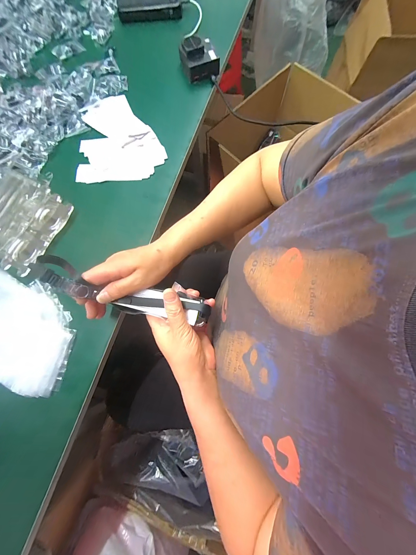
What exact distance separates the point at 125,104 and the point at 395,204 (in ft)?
1.877

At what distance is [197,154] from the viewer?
1.047 m

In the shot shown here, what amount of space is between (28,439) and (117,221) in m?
0.553

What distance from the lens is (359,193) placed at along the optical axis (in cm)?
16.4

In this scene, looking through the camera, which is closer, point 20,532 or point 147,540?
point 20,532

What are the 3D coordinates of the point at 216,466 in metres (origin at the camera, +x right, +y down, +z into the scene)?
(0.010, 0.234, 0.270)

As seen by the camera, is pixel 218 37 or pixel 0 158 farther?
pixel 218 37

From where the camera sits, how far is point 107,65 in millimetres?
509

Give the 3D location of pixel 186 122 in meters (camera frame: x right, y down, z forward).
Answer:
(-0.045, -0.332, 0.467)

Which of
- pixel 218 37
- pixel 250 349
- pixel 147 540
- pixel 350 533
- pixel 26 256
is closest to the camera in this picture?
pixel 350 533

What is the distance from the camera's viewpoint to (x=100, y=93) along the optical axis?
48.7 centimetres

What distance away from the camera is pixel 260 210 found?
0.380 metres

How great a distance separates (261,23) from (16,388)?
1188mm

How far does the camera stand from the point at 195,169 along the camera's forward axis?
1.138 meters

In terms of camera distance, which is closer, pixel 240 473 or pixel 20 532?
pixel 240 473

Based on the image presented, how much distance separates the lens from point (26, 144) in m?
0.449

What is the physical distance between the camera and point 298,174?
0.247 m

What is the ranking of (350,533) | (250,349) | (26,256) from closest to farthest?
1. (350,533)
2. (250,349)
3. (26,256)

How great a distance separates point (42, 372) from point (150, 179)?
1.283 ft

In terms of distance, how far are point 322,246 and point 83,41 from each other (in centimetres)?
77.6

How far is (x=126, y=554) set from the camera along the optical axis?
1.781 ft

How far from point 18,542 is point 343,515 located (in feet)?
1.967

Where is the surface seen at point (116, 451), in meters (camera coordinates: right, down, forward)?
(-0.267, 0.509, 0.640)
